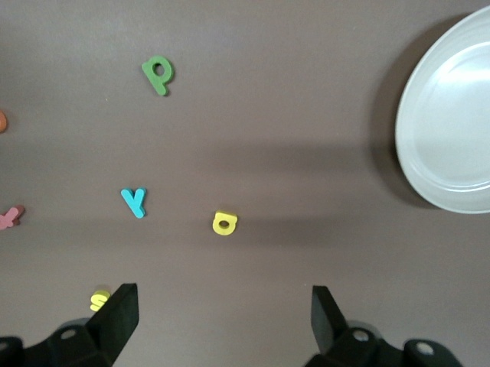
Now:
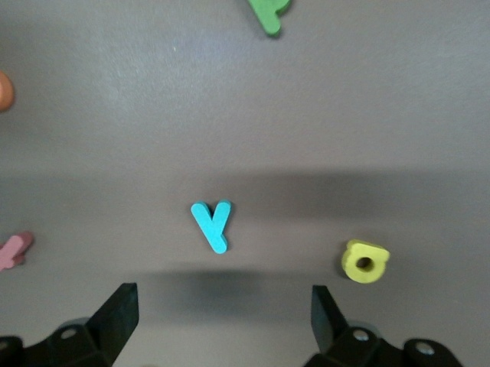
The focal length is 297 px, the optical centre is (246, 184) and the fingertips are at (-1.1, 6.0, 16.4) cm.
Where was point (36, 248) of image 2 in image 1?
[26, 215]
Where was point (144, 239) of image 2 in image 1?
[93, 210]
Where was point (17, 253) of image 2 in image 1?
[15, 218]
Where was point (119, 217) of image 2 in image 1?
[77, 196]
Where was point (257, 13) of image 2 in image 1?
[152, 84]
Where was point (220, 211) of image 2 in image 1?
[138, 193]
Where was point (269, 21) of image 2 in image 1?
[159, 88]
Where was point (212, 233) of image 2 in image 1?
[134, 206]
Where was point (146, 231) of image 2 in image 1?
[94, 205]
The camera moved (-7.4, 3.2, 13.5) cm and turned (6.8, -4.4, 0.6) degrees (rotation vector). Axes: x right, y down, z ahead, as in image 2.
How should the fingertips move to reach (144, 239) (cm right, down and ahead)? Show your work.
Same point in image 1: (93, 210)
Lens distortion: small, but there's too little parallax to triangulate reliably
Depth by eye ≈ 19.2 cm
Right of the camera = (x − centre x) × depth ÷ focal length = (144 − 246) × 19.2 ÷ 297 = -6.6 cm
Down from the camera = (y − centre y) × depth ÷ focal length = (239 − 184) × 19.2 ÷ 297 = 3.6 cm
From the fingertips = (right, down, depth) − fingertips = (-6.6, 3.6, 19.2) − (-1.1, 6.0, 16.4) = (-5.5, -2.4, 2.8) cm
Is that point where the fingertips would close? no
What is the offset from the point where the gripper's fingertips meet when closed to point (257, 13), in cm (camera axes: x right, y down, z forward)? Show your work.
Same point in image 1: (152, 84)
Lens distortion: small
With the camera's turn undone = (152, 84) rotated by (-6.8, 4.4, -0.6) degrees = (178, 124)
Parallax in y = 124 − 13 = 111 px
Pixels from centre = 124 − 184 = -60 px
Depth = (focal length × move down − pixels from centre × move ahead) ÷ parallax = (297 × 3.2 − (-60) × 13.5) ÷ 111 = (950.4 − (-810)) ÷ 111 = 1760.4 ÷ 111 = 15.9 cm
Right of the camera = (x − centre x) × depth ÷ focal length = (257 − 246) × 15.9 ÷ 297 = 0.6 cm
Down from the camera = (y − centre y) × depth ÷ focal length = (13 − 184) × 15.9 ÷ 297 = -9.2 cm
From the fingertips = (right, down, depth) − fingertips = (0.6, -9.2, 15.9) − (-1.1, 6.0, 16.4) = (1.7, -15.2, -0.5) cm
Is that point where the fingertips would close? no
